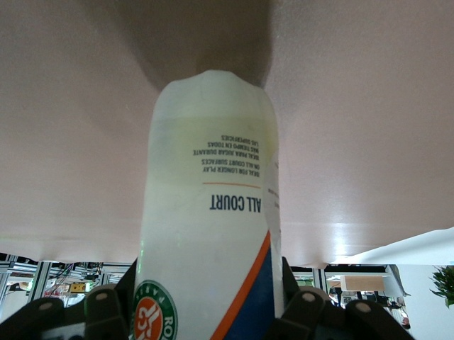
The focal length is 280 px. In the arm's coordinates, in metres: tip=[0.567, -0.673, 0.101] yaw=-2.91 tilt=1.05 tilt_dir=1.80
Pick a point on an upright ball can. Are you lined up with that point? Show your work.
Upright ball can: at (208, 213)
Spot straight below the gripper: (215, 123)
Error right in the picture ≈ 0.003 m
Error up in the picture ≈ 0.065 m (measured in the arm's xy plane; from this camera angle, the point appears below the landing spot)
Picture right, in the arm's axes = (cos(yaw), sin(yaw)) = (cos(-2.91), sin(-2.91)) = (-0.973, -0.230)
Picture up, in the arm's axes = (-sin(yaw), cos(yaw)) = (0.230, -0.973)
Move = error right × picture right + error up × picture up = 0.003 × (-0.973, -0.230) + 0.065 × (0.230, -0.973) = (0.012, -0.064) m
Target = tip + move = (0.567, -0.673) + (0.012, -0.064) = (0.579, -0.737) m
Length of the move = √(0.012² + (-0.064)²) = 0.065 m
Lined up (within 0.02 m)? 0.065 ≥ 0.02, so no
